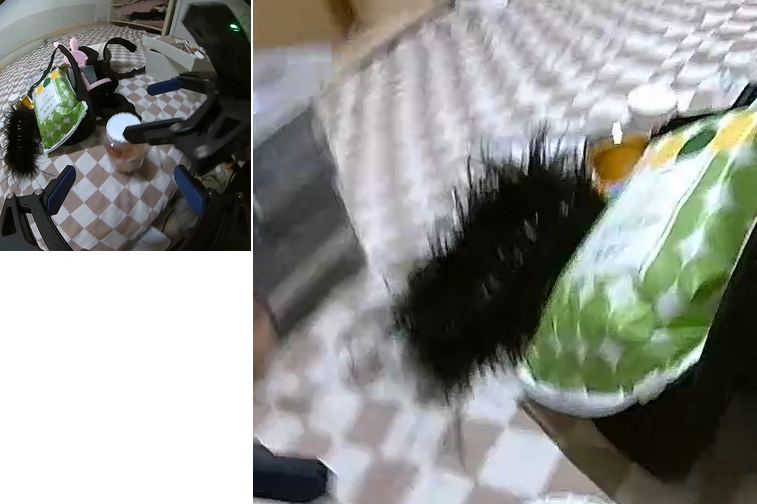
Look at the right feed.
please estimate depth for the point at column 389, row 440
33.9 cm
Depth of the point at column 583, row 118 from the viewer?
59.1 cm
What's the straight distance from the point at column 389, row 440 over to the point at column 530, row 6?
90.5 cm
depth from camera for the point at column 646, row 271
22.8 cm
